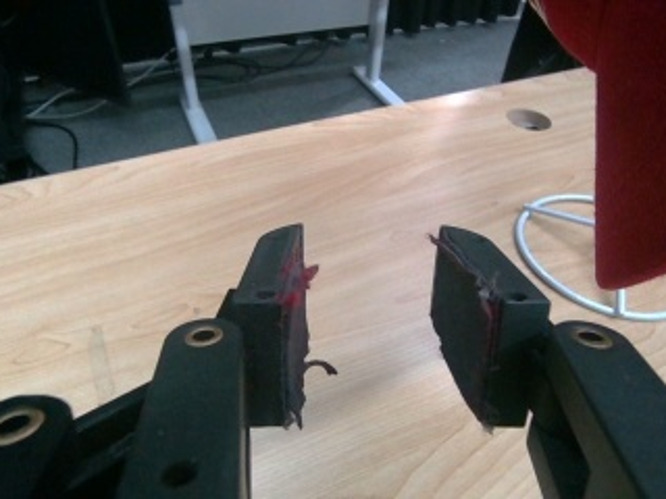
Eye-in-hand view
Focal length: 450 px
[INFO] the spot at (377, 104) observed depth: 177.4 cm.
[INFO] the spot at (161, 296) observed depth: 30.9 cm.
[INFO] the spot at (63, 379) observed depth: 26.2 cm.
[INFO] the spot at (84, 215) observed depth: 36.5 cm.
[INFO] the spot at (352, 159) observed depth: 44.0 cm.
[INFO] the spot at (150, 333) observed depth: 28.7 cm.
